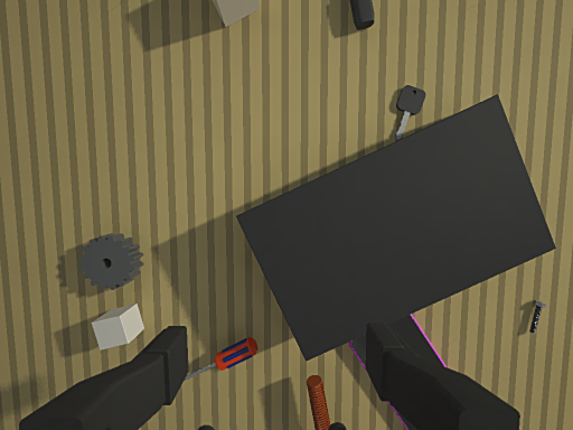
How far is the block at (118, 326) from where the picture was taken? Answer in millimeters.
I'd say 228 millimeters.
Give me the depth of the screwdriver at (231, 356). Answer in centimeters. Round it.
Roughly 24 centimeters.
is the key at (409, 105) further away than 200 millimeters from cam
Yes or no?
yes
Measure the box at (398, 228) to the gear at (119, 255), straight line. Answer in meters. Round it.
I get 0.25 meters.
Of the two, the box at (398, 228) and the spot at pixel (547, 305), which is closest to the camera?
The box at (398, 228), it seems.
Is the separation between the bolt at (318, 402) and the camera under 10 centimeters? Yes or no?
no
